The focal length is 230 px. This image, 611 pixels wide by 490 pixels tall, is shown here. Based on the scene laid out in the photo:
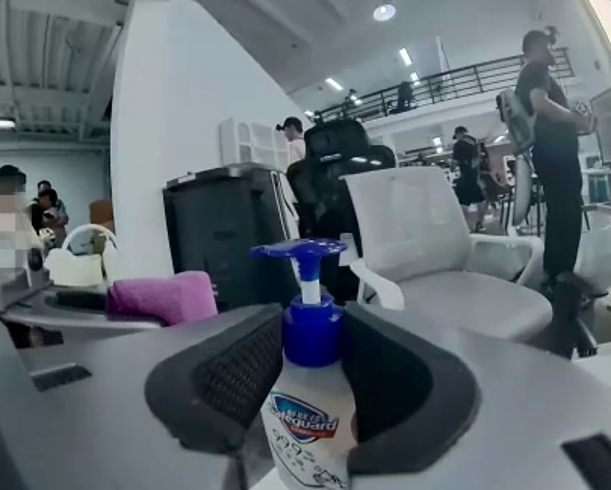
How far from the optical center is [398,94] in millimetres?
4747

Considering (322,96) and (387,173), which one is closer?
(387,173)

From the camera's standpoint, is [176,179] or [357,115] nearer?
[176,179]

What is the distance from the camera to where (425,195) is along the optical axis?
82.8cm

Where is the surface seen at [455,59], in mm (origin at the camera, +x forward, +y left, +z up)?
(3689, -3686, 4244)

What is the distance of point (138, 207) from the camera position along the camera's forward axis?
1032mm

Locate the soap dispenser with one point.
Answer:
[310,421]

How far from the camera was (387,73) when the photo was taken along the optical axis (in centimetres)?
492.7

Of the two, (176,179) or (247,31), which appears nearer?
(176,179)

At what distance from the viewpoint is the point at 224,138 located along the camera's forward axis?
2350mm

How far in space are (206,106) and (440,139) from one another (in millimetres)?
5316

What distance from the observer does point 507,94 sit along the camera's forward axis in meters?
0.887

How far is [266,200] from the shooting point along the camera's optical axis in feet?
3.874

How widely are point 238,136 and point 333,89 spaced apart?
5.076 m

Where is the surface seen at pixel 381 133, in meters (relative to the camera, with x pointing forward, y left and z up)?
(5.226, -1.995, 2.805)

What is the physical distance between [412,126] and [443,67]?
5.727 ft

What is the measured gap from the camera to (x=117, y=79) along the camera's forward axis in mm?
859

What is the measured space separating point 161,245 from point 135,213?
21.9cm
